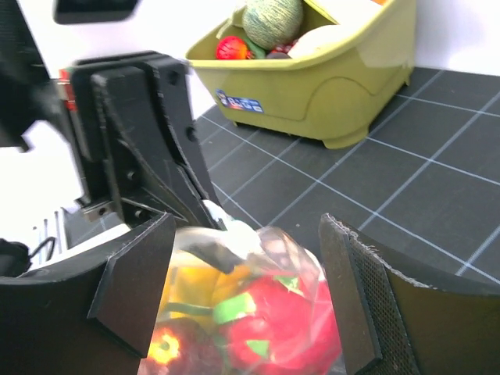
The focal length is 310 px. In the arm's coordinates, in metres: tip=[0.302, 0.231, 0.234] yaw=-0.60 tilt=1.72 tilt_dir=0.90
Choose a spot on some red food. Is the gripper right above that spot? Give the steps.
Red food: at (301, 324)
Where the gripper would land: (314, 334)
Gap right in the picture ≈ -0.008 m
Gap up in the picture ≈ 0.006 m
Picture right, in the arm's axes = (cos(yaw), sin(yaw)) = (cos(-0.60), sin(-0.60)) = (0.825, -0.565)
Picture up, in the arm's axes = (-sin(yaw), cos(yaw)) = (0.565, 0.825)
Move = gap right * picture right + gap up * picture up = -0.008 * (0.825, -0.565) + 0.006 * (0.565, 0.825) = (-0.003, 0.009) m
Target = tip + move = (0.302, 0.231) + (-0.003, 0.009) = (0.299, 0.240) m
Length of the move = sqrt((-0.003)^2 + 0.009^2) = 0.009 m
Lined up (within 0.02 m)? 0.009 < 0.02, so yes
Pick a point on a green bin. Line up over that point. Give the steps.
Green bin: at (325, 95)
Where the gripper would land: (314, 334)
Gap right in the picture ≈ 0.070 m
Gap up in the picture ≈ 0.287 m
Picture right, in the arm's axes = (cos(yaw), sin(yaw)) = (cos(-0.60), sin(-0.60)) = (0.825, -0.565)
Picture up, in the arm's axes = (-sin(yaw), cos(yaw)) = (0.565, 0.825)
Move = gap right * picture right + gap up * picture up = 0.070 * (0.825, -0.565) + 0.287 * (0.565, 0.825) = (0.220, 0.197) m
Target = tip + move = (0.302, 0.231) + (0.220, 0.197) = (0.522, 0.428) m
Length of the move = sqrt(0.220^2 + 0.197^2) = 0.295 m
Lined up already (within 0.02 m)? 0.295 >= 0.02, so no
